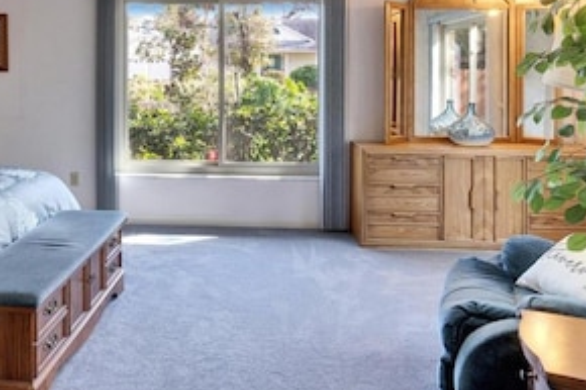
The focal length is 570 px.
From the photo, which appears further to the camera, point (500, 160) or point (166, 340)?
point (500, 160)

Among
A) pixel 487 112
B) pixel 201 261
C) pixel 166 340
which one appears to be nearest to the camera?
pixel 166 340

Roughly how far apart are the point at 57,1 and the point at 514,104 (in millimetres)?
3879

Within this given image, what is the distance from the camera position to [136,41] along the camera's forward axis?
4.76m

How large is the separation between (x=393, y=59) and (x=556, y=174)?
3.79 m

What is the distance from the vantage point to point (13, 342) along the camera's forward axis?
2.18 meters

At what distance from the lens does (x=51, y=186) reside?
337 cm

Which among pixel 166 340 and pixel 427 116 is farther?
pixel 427 116

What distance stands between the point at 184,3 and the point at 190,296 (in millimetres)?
2592

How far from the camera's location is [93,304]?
9.58 feet

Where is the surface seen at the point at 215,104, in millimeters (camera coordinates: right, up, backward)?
(-695, 809, -4905)

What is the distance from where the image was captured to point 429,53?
187 inches

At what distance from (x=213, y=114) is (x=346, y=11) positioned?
1.43 meters

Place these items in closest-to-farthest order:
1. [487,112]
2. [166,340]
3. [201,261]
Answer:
[166,340] < [201,261] < [487,112]

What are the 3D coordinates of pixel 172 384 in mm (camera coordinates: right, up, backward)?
(-523, -784, -2512)

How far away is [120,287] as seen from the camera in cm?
337

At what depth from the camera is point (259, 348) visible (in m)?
2.88

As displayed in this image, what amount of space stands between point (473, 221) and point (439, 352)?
6.01 feet

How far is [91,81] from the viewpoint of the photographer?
4.69 metres

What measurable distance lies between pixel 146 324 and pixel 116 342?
9.2 inches

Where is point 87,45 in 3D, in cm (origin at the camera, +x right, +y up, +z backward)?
(-178, 129, -462)

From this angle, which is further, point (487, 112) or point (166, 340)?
point (487, 112)

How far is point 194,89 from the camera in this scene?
4869 mm
